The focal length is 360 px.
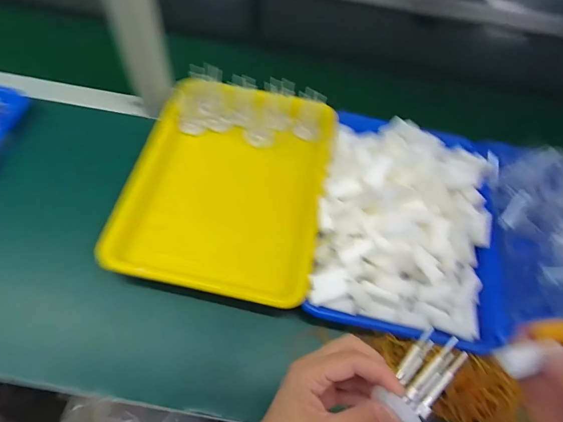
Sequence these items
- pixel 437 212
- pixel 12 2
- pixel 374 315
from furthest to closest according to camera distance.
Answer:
pixel 12 2 > pixel 437 212 > pixel 374 315

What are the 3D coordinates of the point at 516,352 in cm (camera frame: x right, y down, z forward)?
(18.4, 11.1, 28.1)

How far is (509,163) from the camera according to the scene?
54.9cm

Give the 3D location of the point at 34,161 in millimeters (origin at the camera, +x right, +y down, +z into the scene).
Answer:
(-391, -79, 558)

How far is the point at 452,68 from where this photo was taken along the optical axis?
1.382 m

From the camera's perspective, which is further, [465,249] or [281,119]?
[281,119]

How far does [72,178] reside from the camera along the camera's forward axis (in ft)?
1.950

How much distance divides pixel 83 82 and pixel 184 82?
1.282 m

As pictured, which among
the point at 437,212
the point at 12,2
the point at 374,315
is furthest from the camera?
the point at 12,2

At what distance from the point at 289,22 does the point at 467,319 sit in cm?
136.8

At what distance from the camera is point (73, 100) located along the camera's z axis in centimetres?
58.8

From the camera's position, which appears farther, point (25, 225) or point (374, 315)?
point (25, 225)

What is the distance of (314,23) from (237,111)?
3.319 feet

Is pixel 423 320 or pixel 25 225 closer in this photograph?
pixel 423 320

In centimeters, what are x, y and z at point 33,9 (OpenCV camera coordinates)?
(-94.1, -76.4, 134.4)

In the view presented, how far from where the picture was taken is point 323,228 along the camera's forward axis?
0.457 metres

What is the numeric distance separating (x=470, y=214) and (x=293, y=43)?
1.249 m

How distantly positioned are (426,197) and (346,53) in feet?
3.408

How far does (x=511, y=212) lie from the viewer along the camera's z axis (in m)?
0.521

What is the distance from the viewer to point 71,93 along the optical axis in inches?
23.49

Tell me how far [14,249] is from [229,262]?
13.83 inches

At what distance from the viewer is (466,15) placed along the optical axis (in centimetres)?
117.9

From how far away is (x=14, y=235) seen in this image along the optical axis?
54.3 centimetres
